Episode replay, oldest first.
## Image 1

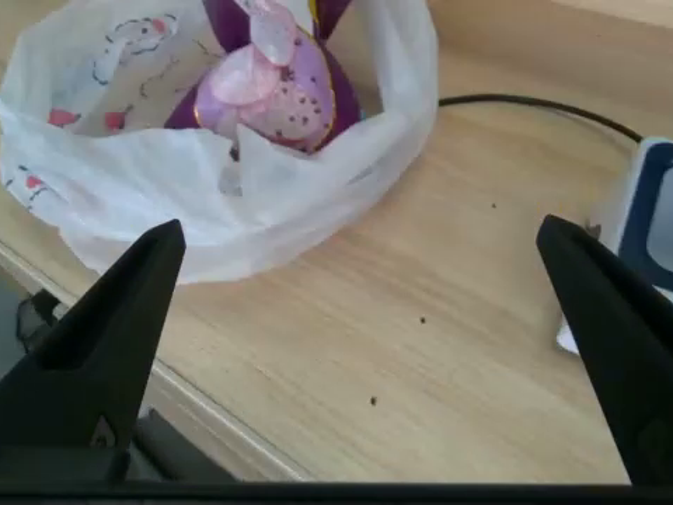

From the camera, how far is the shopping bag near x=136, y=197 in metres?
It's about 0.245 metres away.

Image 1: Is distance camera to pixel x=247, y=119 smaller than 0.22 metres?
no

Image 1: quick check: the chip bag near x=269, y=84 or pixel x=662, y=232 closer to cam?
That would be pixel x=662, y=232.

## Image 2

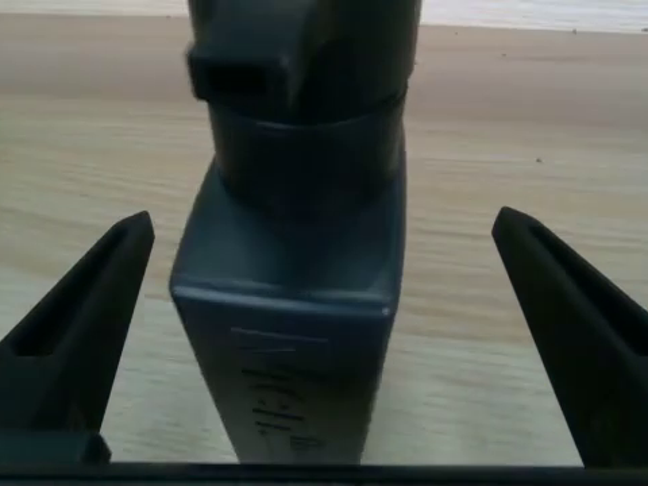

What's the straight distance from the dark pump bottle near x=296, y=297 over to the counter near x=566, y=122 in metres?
The distance is about 0.288 metres.

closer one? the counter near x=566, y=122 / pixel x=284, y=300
The closer one is pixel x=284, y=300.

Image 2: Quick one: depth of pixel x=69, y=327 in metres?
0.078 metres.

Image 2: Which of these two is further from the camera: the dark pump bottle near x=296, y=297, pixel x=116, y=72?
That would be pixel x=116, y=72.

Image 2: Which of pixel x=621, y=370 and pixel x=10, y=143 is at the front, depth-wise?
Pixel x=621, y=370 is closer to the camera.

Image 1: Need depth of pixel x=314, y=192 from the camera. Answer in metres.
The camera is 0.239 metres from pixel x=314, y=192.

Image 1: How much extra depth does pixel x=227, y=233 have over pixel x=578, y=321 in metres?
Close to 0.131 metres.

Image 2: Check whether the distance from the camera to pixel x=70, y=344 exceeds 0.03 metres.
yes

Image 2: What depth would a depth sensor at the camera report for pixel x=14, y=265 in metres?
Approximately 0.200 metres.

